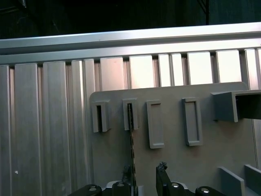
- Depth estimate for the small grey slotted block at (135,118), please. Answer in centimetres. No need to be exact. Return JSON.
- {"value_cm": 19}
- Using depth, how far is the small grey slotted block at (135,118) from the ribbed aluminium table at (41,123) in centimetres? No need to be exact. Return JSON.
- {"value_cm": 13}
- What's the camera's distance to the ribbed aluminium table at (41,123) in centimetres? No need to be exact. Return JSON.
- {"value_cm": 21}
- How far is the surface at (211,161) away from the grey fixture plate at (228,151) in centimetres? No need to be exact. Return JSON.
- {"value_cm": 3}
- Length of the straight line joining the surface at (118,109) and the surface at (92,39) in centimetres? No need to be exact. Return JSON.
- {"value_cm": 10}
- What is the distance between the camera and the surface at (101,44) in centimetres? No need to be exact. Return JSON.
- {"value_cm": 22}
- Next, the distance between the surface at (101,44) and the surface at (219,158). Answer in centimetres. No need to be exact. Return JSON.
- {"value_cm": 22}
